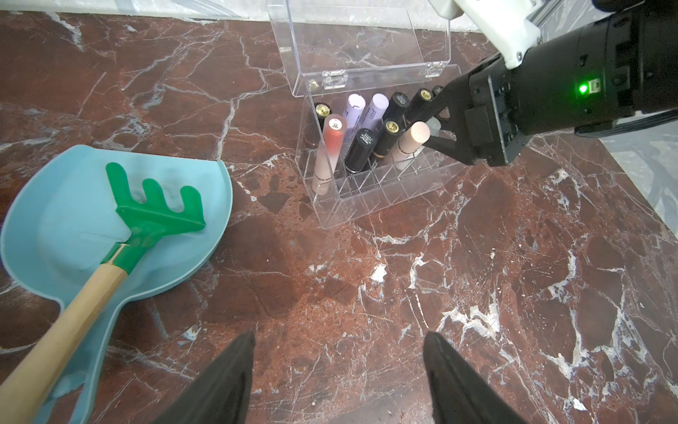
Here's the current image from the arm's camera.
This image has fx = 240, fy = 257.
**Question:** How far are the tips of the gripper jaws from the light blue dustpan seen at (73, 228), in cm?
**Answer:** I'd put it at 24.0cm.

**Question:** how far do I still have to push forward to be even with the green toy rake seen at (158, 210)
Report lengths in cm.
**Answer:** About 11.8cm, forward only.

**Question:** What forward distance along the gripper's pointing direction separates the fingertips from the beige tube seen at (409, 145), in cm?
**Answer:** Roughly 17.0cm ahead of the tips.

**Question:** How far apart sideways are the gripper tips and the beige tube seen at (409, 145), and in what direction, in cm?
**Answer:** Looks like 7.0cm to the right.

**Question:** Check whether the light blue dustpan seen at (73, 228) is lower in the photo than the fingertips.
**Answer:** No.

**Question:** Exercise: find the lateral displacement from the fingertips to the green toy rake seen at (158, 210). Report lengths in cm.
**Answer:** It comes to 15.2cm to the left.

